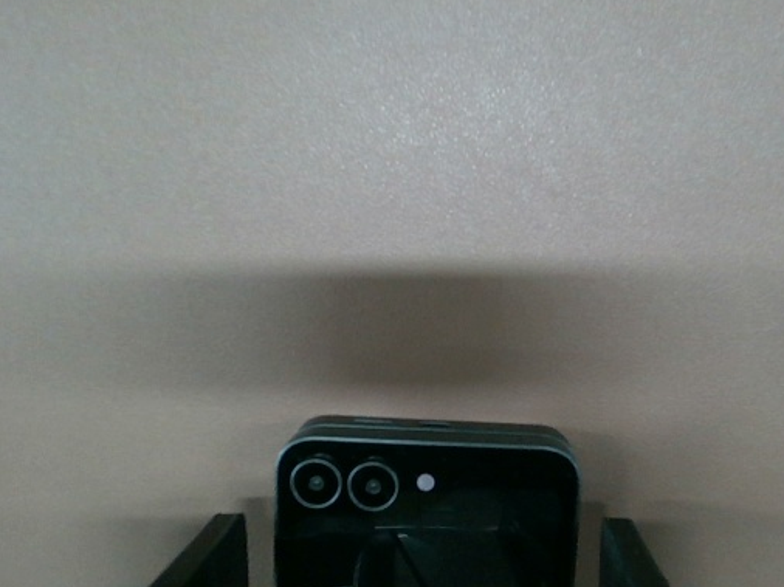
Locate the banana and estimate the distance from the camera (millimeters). not in view
